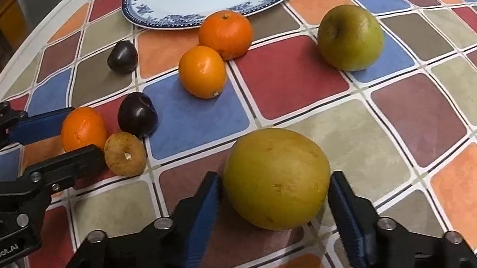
Operator: Checking: how far is the big yellow fruit at pixel x=276, y=175 from my camera right now?
Robot: 9.2 centimetres.
Operator: Which object has the greater depth, the green pear at pixel x=350, y=38 or the small brown fruit at pixel x=124, y=154?
Robot: The green pear.
Operator: Planning a pinch grasp on the big yellow fruit at pixel x=276, y=175: how wide is it?
Robot: 4.5 centimetres.
